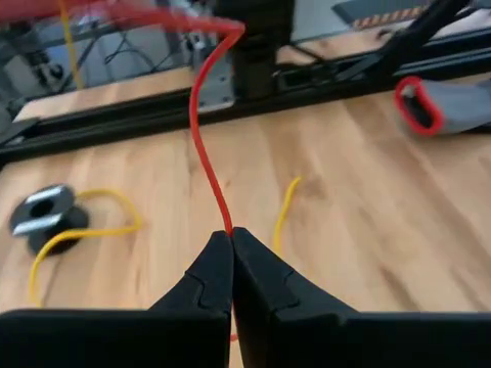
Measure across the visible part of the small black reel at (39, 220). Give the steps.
Actual size: about 6.0 cm
Edges: (14, 234), (74, 202)
Size in the image = sqrt((74 - 14)^2 + (234 - 202)^2) = 68 px
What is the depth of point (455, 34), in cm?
40.5
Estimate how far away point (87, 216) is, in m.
0.34
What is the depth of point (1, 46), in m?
2.09
